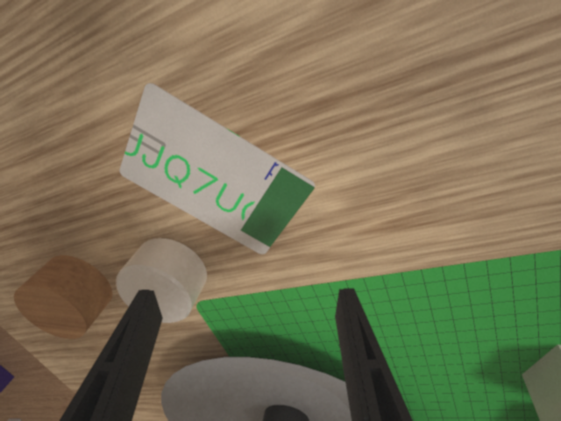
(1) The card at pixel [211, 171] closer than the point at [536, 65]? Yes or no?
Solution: no
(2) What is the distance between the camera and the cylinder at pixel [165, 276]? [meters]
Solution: 0.178 m
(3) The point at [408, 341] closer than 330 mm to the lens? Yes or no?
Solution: yes
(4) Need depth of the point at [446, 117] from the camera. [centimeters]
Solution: 13.4 cm
